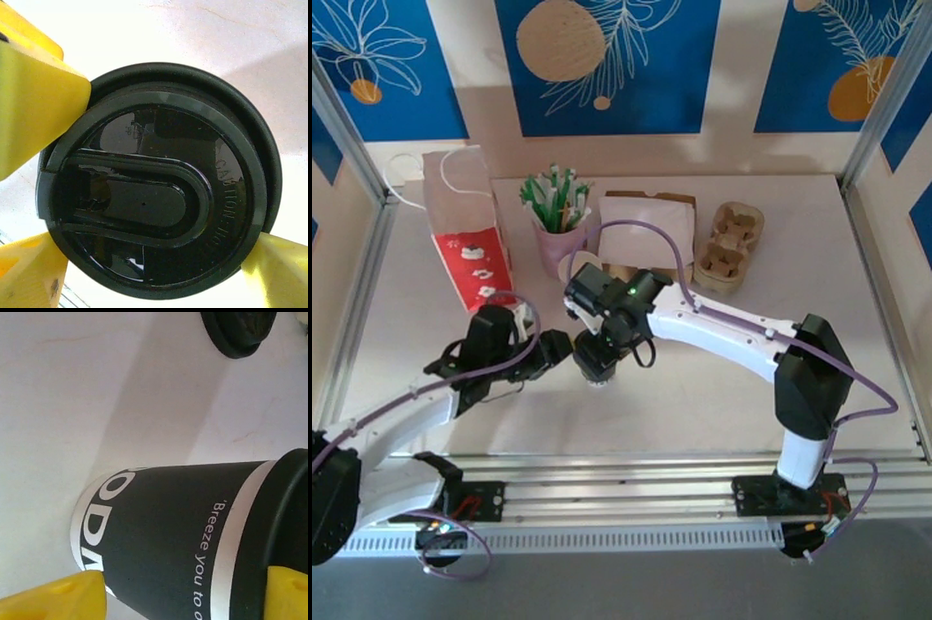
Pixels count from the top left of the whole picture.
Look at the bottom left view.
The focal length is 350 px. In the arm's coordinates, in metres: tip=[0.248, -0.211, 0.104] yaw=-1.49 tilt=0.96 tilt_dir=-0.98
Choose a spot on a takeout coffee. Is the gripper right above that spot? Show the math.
Takeout coffee: at (184, 555)
Spot straight below the gripper: (18, 535)
Offset right in the picture ≈ 0.014 m
Offset up in the picture ≈ 0.003 m
Picture right, in the arm's axes = (cos(yaw), sin(yaw)) = (cos(-1.49), sin(-1.49)) = (0.081, -0.997)
Picture up, in the arm's axes = (-sin(yaw), cos(yaw)) = (0.997, 0.081)
Move = offset right * picture right + offset up * picture up = 0.014 * (0.081, -0.997) + 0.003 * (0.997, 0.081) = (0.004, -0.014) m
Goal = tip + move = (0.248, -0.211) + (0.004, -0.014) = (0.252, -0.225) m
Length of the move = sqrt(0.004^2 + (-0.014)^2) = 0.015 m
Lined up (within 0.02 m)? 0.015 < 0.02, so yes
